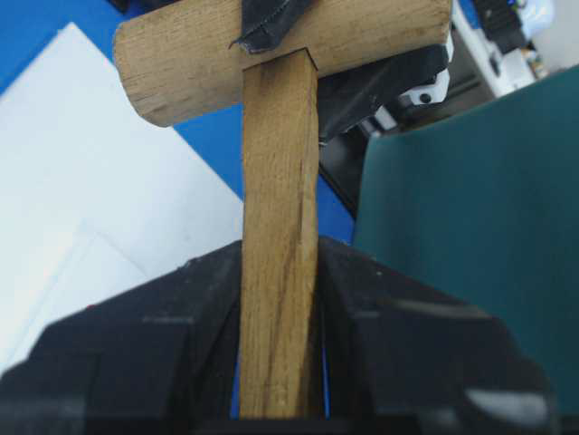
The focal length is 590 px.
How far is the point at (118, 157) from me, looking through this camera?
(A) 16.1 inches
(B) 35.4 inches
A
Which is farther from the spot the photo was taken from, the point at (16, 227) or the point at (51, 99)?
(A) the point at (51, 99)
(B) the point at (16, 227)
A
The point at (77, 204) is how far from the camera?
(A) 8.5 inches
(B) 5.1 inches
(C) 14.4 inches
(D) 24.2 inches
C
What's the depth to the point at (345, 21)?
(A) 12.5 inches
(B) 4.9 inches
(C) 7.8 inches
B
i need the depth for the point at (97, 36)
(A) 11.6 inches
(B) 7.9 inches
(C) 5.3 inches
(D) 17.1 inches
D
what depth is the point at (350, 182) at
(A) 57.9 inches
(B) 123.9 inches
(C) 27.0 inches
C
